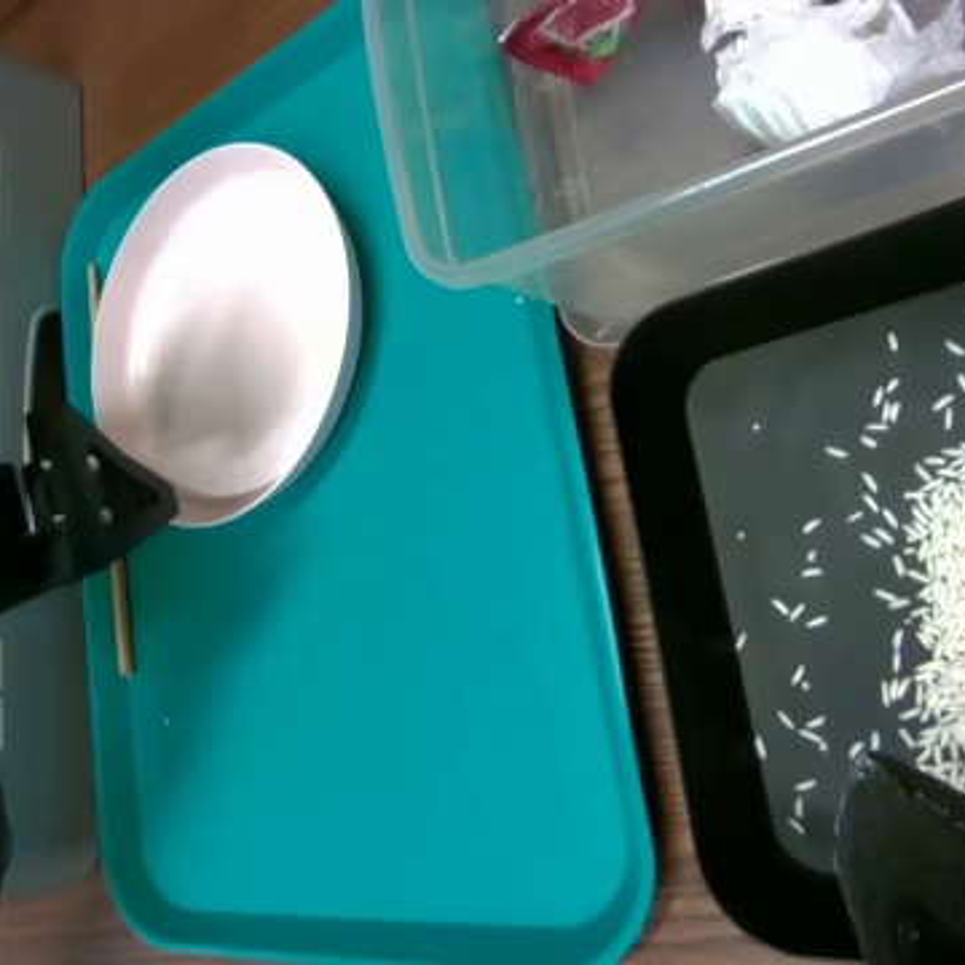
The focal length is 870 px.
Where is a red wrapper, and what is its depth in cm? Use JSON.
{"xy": [561, 49], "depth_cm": 30.4}
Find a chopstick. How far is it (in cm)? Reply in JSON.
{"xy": [124, 633], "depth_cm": 46.6}
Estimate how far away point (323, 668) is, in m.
0.384
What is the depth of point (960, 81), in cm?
16.7
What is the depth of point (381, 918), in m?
0.352
